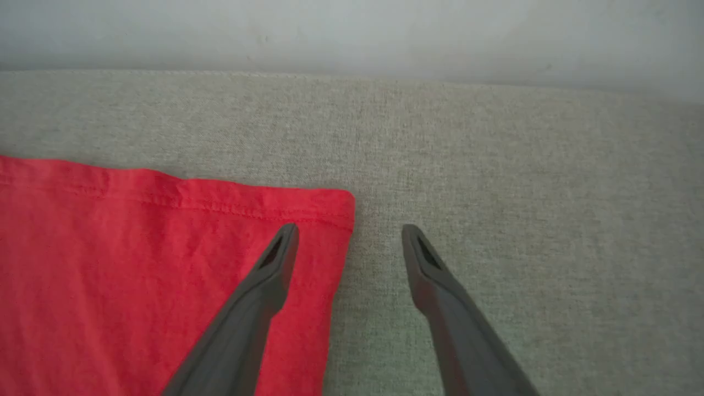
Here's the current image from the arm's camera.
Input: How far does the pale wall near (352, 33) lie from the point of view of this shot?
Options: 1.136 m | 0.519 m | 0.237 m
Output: 0.237 m
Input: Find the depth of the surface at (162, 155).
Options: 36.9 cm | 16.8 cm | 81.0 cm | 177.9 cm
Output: 16.8 cm
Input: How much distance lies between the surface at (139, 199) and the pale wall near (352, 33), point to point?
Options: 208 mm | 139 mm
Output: 208 mm
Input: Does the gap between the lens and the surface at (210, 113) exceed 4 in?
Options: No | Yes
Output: Yes
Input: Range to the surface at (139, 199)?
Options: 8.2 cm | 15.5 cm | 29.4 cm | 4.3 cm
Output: 15.5 cm
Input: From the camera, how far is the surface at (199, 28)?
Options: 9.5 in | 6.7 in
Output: 9.5 in
